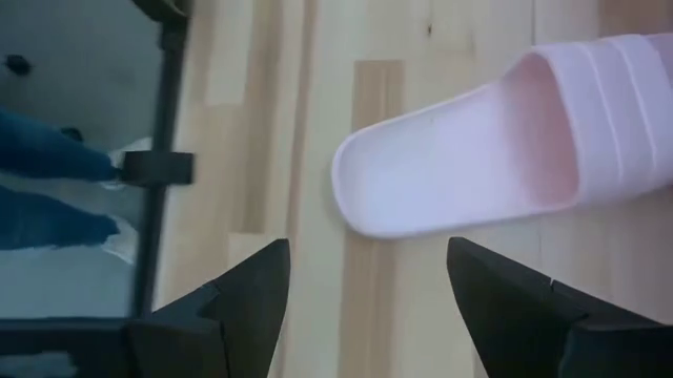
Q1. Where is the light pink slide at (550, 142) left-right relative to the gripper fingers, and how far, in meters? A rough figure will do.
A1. 0.11 m right

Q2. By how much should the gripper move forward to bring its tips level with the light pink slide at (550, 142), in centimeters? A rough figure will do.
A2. 9 cm

